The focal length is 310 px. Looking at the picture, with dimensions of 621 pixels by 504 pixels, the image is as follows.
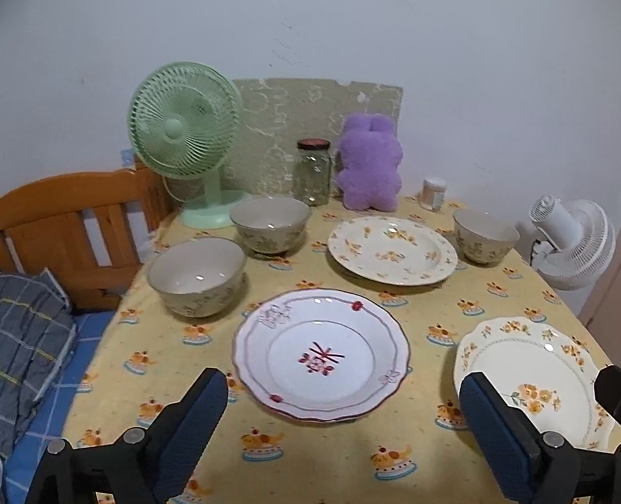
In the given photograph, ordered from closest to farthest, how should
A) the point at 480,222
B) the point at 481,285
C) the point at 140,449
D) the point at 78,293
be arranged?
the point at 140,449 → the point at 481,285 → the point at 480,222 → the point at 78,293

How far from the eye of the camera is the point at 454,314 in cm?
38.3

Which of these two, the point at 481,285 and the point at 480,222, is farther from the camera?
the point at 480,222

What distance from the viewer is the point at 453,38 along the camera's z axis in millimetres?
561

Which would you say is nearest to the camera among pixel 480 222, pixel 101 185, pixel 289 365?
pixel 289 365

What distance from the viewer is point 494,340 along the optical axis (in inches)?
12.05

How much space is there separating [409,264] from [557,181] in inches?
28.57

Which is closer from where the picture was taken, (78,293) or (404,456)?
(404,456)

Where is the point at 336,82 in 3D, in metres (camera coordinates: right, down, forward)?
(0.049, -0.384, 0.627)

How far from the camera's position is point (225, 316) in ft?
1.238

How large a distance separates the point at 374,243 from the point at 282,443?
0.368m

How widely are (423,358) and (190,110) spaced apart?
485 millimetres

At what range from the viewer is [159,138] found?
45.4cm

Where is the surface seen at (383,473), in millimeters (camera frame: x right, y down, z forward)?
(57, 183, 205)

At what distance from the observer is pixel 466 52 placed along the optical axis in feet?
1.894

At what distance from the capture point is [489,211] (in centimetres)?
79.9

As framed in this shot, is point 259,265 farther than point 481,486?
Yes

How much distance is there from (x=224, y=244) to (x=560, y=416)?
464 millimetres

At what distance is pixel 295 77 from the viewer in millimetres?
617

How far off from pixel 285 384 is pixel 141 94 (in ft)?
1.651

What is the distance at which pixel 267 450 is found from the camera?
9.01 inches

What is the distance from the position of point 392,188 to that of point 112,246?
75.4 cm

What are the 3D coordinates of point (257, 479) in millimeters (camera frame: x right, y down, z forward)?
(-50, 185, 204)
